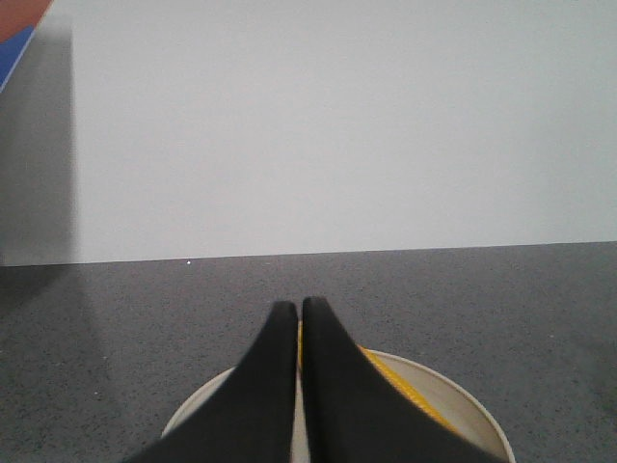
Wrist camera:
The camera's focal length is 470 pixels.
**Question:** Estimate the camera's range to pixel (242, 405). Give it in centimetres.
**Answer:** I'd estimate 7.2cm.

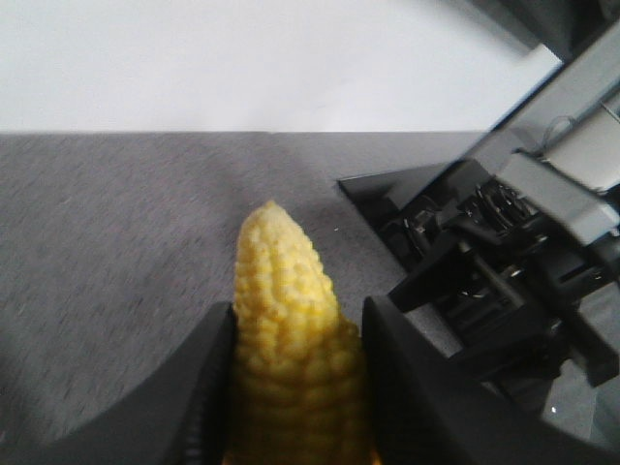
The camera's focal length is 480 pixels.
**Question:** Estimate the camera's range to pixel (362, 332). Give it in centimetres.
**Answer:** I'd estimate 9.6cm.

